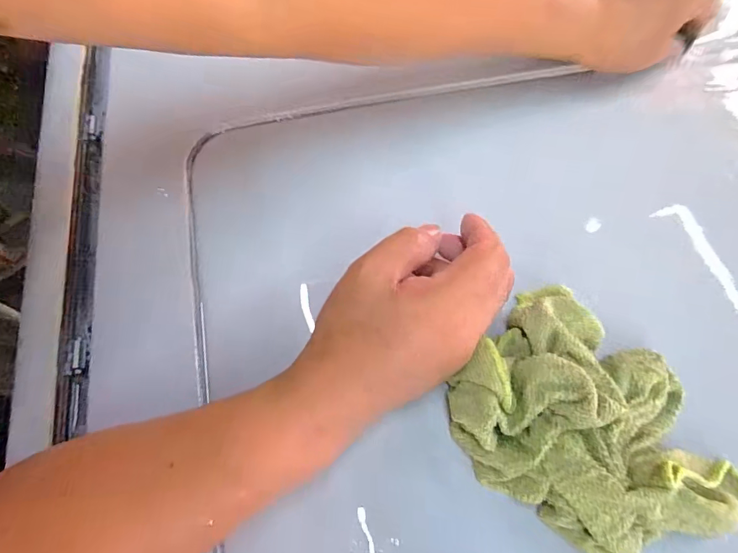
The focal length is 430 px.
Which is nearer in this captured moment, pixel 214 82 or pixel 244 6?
pixel 244 6

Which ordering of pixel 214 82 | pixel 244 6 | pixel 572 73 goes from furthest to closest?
pixel 572 73 → pixel 214 82 → pixel 244 6

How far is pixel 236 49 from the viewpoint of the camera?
0.23 metres

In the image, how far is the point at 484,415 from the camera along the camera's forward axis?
0.24 metres

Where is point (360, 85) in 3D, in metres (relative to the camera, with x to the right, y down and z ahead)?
(-0.008, -0.163, 0.358)

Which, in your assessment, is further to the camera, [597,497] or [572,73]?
[572,73]

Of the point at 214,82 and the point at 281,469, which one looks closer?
the point at 281,469

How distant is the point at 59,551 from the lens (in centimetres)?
19.0

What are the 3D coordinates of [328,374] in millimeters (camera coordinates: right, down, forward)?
(-22, 50, 227)

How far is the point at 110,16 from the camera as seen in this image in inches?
6.94

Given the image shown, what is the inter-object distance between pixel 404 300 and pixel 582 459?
12.4 cm

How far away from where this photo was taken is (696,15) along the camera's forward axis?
33.7 cm

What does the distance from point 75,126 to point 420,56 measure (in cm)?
26.1

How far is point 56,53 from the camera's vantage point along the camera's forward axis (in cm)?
28.0

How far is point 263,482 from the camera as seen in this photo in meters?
0.22

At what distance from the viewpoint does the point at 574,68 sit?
0.38 m

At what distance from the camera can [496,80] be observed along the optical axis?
37.7 cm

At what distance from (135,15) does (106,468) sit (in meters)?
0.21

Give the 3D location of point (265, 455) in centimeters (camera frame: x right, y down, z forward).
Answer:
(-5.2, 8.8, 21.6)

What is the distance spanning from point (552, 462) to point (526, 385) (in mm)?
40

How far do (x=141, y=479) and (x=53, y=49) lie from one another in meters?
0.29

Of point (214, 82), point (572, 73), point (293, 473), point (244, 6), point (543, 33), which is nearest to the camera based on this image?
point (244, 6)

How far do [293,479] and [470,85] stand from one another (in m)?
0.34
